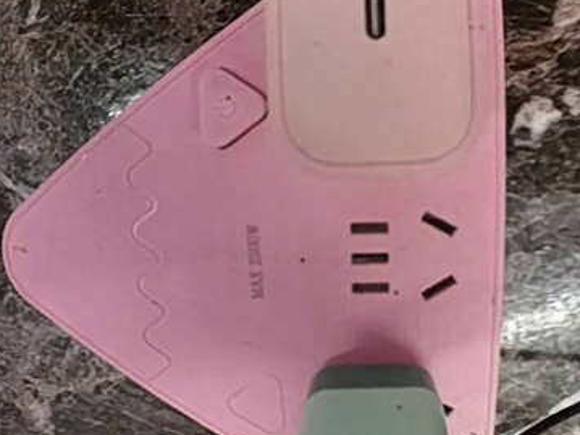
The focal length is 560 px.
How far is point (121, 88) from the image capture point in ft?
0.524

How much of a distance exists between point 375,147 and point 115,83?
10.6cm

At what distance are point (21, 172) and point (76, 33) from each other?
49 mm

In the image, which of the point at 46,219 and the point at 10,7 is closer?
the point at 46,219

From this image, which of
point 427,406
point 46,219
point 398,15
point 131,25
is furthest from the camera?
point 131,25

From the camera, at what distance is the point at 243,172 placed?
10.8 cm

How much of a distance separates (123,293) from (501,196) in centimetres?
8.2

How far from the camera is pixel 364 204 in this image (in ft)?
0.354

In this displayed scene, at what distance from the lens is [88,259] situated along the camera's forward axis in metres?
0.116

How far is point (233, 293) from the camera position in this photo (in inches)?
4.50

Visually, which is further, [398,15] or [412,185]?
[412,185]

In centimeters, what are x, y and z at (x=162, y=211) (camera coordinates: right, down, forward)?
(-2.6, -0.1, 11.1)

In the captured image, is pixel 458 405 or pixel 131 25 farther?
pixel 131 25

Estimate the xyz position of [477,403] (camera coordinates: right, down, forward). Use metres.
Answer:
(0.041, 0.043, 0.116)

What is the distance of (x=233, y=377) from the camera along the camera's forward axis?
0.389ft

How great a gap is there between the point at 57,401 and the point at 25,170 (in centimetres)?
8.9

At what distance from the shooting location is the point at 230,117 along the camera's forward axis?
0.344 feet

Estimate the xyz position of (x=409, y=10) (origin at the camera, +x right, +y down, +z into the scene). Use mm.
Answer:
(14, -25, 63)

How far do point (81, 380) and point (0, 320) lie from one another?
0.038 m

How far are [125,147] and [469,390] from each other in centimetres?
9.0

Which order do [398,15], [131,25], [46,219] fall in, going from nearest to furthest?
[398,15], [46,219], [131,25]

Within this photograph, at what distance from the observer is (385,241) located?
11.0cm

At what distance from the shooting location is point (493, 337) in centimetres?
11.3
